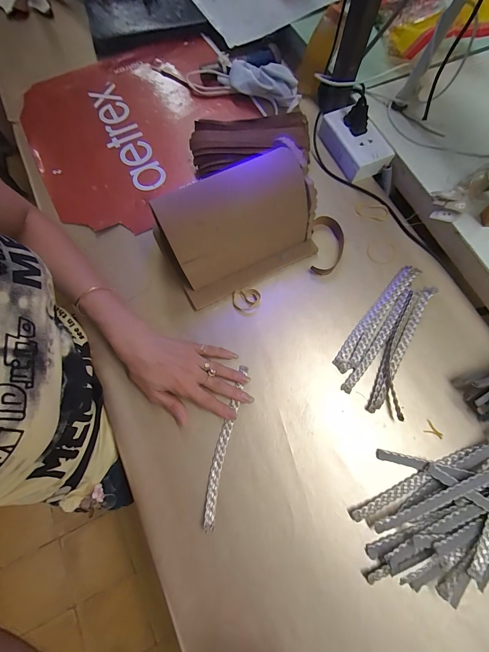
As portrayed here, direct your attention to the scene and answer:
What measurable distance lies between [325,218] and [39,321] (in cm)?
39.3

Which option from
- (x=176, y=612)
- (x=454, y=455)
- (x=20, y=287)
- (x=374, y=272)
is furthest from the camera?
(x=374, y=272)

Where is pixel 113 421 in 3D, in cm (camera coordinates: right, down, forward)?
(-17.1, 12.5, 37.9)

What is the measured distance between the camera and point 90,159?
49.9 centimetres

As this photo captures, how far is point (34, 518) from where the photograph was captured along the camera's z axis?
1.014m

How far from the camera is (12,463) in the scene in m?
0.215

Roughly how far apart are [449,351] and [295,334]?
21.6 cm

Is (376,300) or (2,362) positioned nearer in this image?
(2,362)

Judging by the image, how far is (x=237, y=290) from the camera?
0.416 meters

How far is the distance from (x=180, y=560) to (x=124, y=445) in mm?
145

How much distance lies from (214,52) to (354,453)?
76.4cm

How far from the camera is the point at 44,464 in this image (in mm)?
321

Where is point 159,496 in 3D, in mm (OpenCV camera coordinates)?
(-104, 208, 354)

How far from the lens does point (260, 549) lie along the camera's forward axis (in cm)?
32.6

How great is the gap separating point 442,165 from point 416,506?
1.632 feet

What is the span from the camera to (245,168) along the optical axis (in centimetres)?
36.1

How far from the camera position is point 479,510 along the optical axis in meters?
0.326

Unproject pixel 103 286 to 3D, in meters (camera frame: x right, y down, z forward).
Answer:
(-0.183, -0.051, 0.372)

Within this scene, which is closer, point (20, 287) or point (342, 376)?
point (20, 287)

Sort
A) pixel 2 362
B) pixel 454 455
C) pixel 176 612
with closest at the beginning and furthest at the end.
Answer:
pixel 2 362, pixel 176 612, pixel 454 455

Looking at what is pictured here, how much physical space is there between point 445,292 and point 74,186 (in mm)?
619

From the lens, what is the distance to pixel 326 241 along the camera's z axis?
0.442 metres
